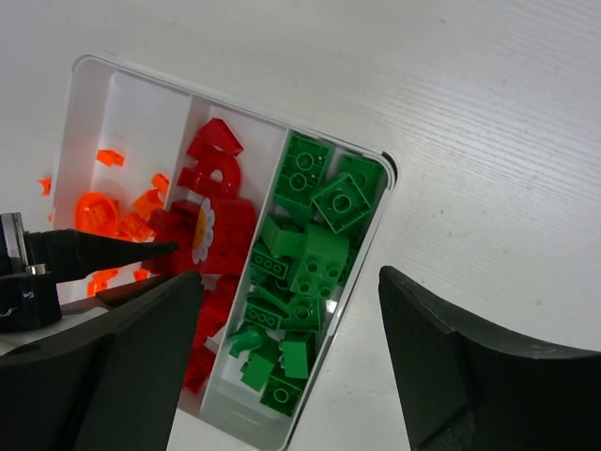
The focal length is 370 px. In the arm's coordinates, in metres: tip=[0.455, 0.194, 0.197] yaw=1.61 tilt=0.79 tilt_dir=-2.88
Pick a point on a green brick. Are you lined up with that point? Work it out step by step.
Green brick: at (341, 202)
Where the gripper would land if lowered straight down: (332, 237)
Gap right in the image ~ 0.006 m
Gap up in the image ~ 0.025 m
Image right, in the arm's axes = (cos(yaw), sin(yaw)) = (cos(1.61), sin(1.61)) = (-0.039, 0.999)
Image up, in the arm's axes = (-sin(yaw), cos(yaw)) = (-0.999, -0.039)
Move = gap right * image right + gap up * image up = 0.006 * (-0.039, 0.999) + 0.025 * (-0.999, -0.039) = (-0.025, 0.005) m
Target = tip + move = (0.455, 0.194) + (-0.025, 0.005) = (0.430, 0.199) m
Length of the move = sqrt((-0.025)**2 + 0.005**2) = 0.025 m
Lined up (within 0.02 m)? 0.025 >= 0.02, so no
